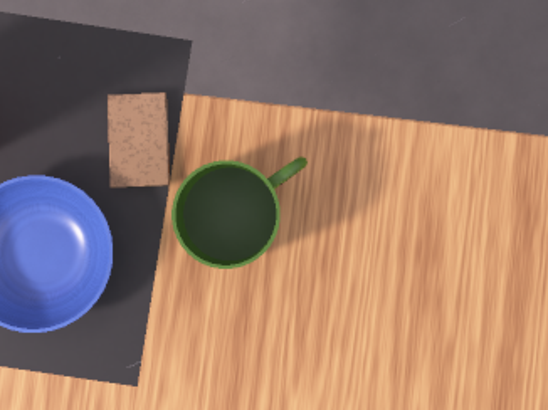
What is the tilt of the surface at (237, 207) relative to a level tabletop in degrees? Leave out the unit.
0
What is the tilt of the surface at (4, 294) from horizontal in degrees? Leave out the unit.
46
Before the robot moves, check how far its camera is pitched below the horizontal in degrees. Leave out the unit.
90
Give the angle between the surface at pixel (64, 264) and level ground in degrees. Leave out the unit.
1
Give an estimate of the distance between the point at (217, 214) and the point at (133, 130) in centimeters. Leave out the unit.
10
